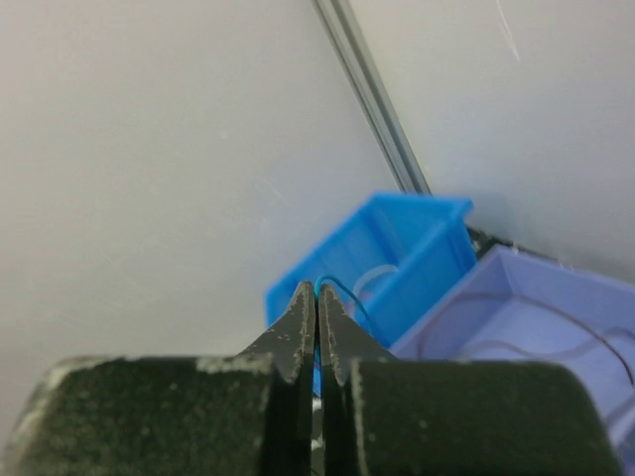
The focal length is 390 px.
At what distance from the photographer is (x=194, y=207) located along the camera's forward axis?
0.489 m

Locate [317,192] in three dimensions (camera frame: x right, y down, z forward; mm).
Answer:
(-6, -69, 544)

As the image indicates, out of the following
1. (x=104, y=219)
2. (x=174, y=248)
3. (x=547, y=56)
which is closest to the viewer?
(x=547, y=56)

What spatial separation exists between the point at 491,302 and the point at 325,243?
19.7 centimetres

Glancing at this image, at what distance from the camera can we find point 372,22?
436 mm

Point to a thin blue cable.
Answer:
(348, 291)

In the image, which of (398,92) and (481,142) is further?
(398,92)

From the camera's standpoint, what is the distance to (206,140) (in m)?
0.471

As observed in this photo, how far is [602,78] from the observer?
0.260 metres

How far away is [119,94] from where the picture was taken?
1.388ft

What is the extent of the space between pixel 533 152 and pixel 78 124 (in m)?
0.465

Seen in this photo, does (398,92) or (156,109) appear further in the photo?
(398,92)

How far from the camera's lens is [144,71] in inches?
16.72

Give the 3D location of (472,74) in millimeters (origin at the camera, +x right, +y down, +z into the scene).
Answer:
(140, -155, 357)

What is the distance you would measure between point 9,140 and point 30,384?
0.976 ft

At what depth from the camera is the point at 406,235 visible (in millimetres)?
509

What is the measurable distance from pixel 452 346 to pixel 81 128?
0.452 meters

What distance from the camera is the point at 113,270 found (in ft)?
1.562
